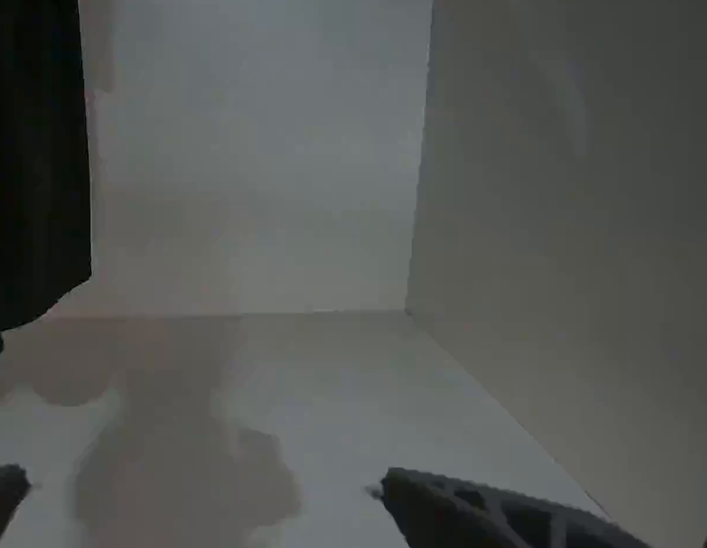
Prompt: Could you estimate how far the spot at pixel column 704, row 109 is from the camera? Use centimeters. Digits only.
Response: 35.3

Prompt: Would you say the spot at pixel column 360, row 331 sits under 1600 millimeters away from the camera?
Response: Yes.

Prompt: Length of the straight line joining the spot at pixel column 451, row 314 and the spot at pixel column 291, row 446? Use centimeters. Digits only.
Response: 27.7

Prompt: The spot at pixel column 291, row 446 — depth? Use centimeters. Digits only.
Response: 47.4

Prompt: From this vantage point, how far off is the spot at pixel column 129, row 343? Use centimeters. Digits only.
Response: 63.3

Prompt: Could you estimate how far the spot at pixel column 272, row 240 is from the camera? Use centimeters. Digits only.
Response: 71.7

